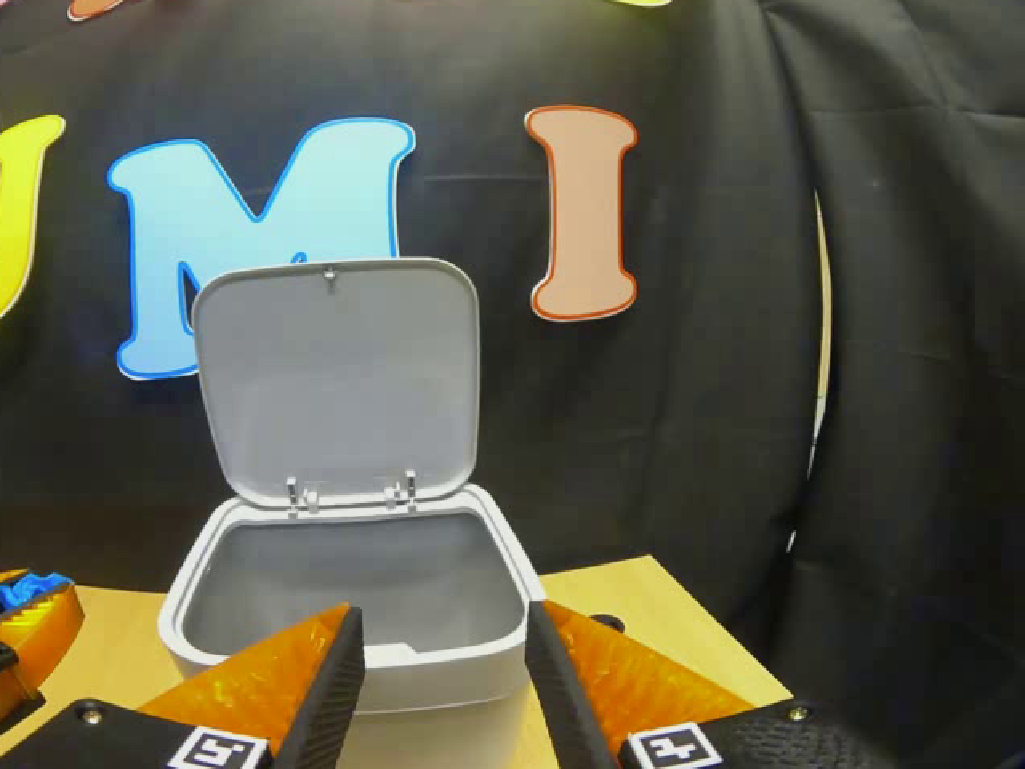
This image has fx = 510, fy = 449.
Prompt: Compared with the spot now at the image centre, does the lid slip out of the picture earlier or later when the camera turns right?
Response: earlier

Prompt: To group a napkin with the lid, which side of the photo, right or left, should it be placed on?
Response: left

